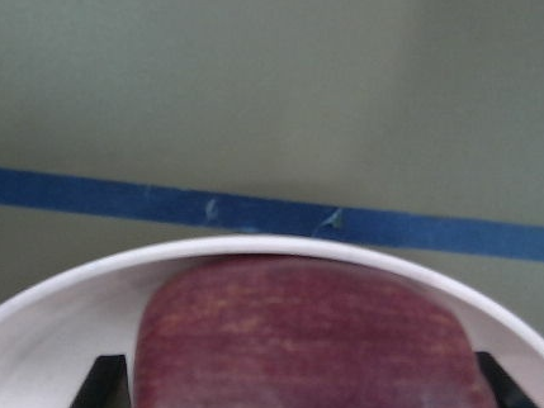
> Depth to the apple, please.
10.0 centimeters
